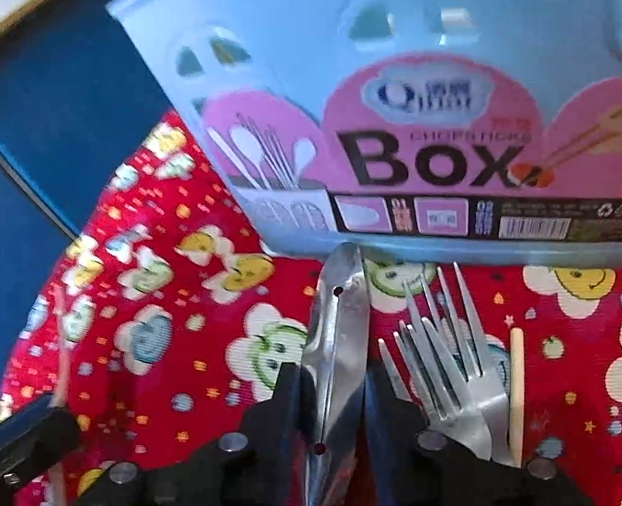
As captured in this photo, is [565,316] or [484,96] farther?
[565,316]

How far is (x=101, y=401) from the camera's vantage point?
0.159 m

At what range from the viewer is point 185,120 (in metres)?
0.128

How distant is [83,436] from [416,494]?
0.175 metres

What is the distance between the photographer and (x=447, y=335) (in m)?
0.121

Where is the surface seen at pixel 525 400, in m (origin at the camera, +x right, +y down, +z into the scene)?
(0.073, 0.049, 0.102)

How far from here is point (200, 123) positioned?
12.5cm

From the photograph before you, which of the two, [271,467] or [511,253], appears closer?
[271,467]

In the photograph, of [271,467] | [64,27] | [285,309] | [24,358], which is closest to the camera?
[271,467]

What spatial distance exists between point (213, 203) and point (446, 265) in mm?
157

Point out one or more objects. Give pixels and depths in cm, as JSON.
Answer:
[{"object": "single wooden chopstick", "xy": [517, 391], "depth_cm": 10.4}, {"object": "long steel utensil", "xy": [337, 343], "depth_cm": 12.2}]

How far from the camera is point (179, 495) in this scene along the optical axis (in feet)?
0.197

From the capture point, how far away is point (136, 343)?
166mm

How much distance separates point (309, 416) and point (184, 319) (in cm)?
8.5

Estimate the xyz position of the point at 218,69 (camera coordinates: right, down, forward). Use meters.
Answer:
(-0.029, -0.056, 0.101)

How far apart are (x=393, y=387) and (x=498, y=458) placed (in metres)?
0.043

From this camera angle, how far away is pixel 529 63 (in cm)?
6.8

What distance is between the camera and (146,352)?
0.161m
